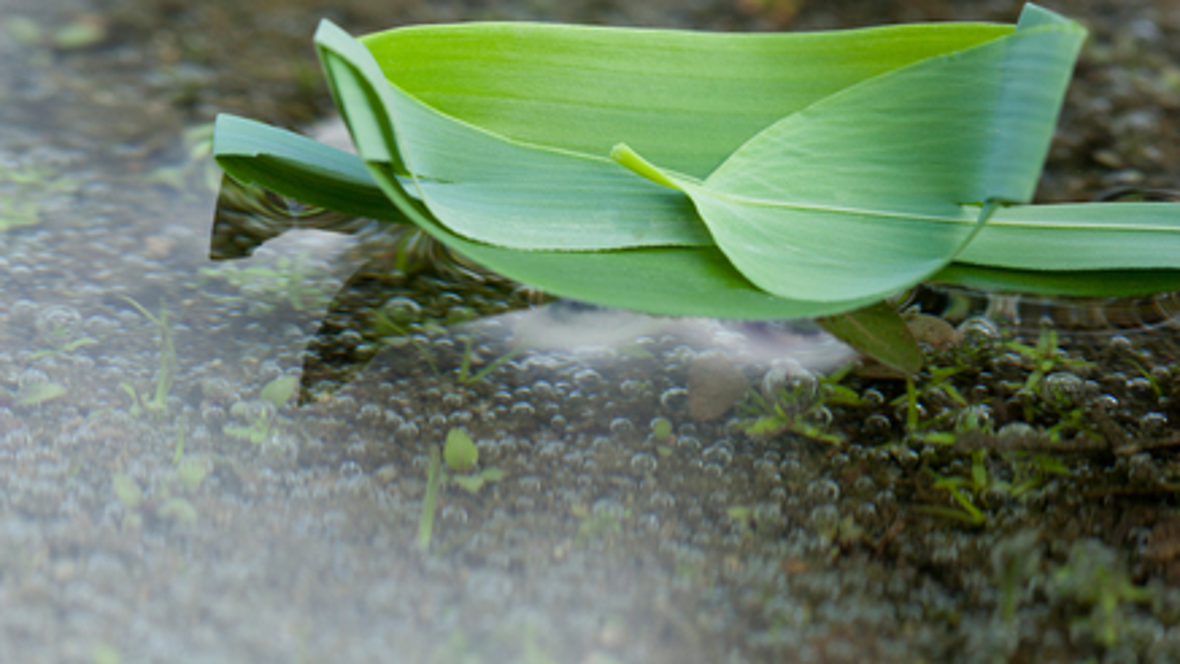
- nearer the camera, the spot at pixel <168, 120> or the small green plant at <452, 473>: the small green plant at <452, 473>
- the green leaf boat range from camera: 201mm
- the spot at pixel <746, 252> depth (from camera): 192mm
- dist the small green plant at <452, 473> to the green leaf boat at <733, 168>: 51mm
- the spot at pixel <951, 533> distance from viewpoint: 191mm
- estimated depth of the spot at pixel <792, 271>: 191mm
